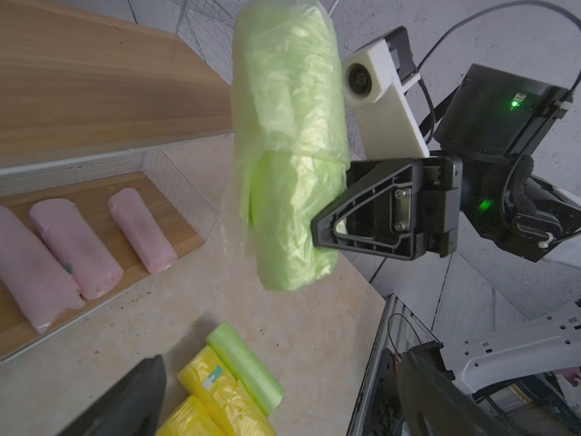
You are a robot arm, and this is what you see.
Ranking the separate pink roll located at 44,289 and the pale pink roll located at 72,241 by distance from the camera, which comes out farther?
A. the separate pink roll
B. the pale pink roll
B
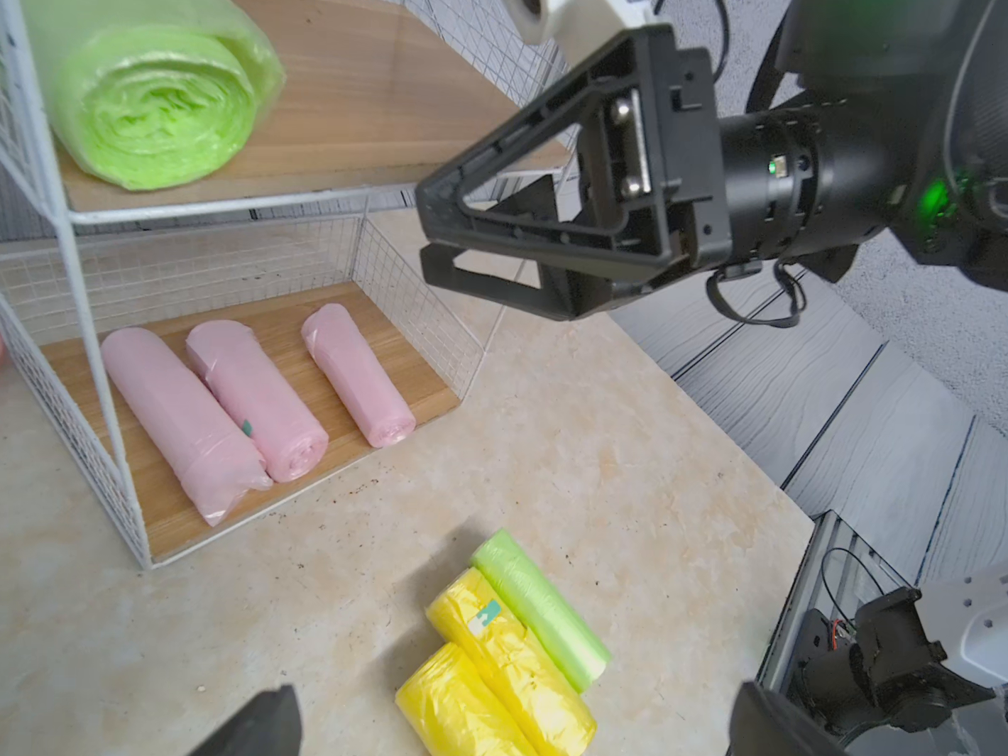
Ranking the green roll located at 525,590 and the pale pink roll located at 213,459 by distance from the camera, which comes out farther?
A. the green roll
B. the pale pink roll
A
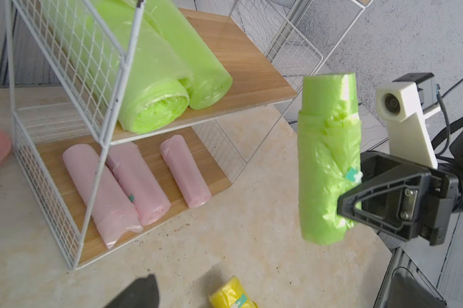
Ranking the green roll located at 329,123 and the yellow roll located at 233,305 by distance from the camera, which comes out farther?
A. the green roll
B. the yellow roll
B
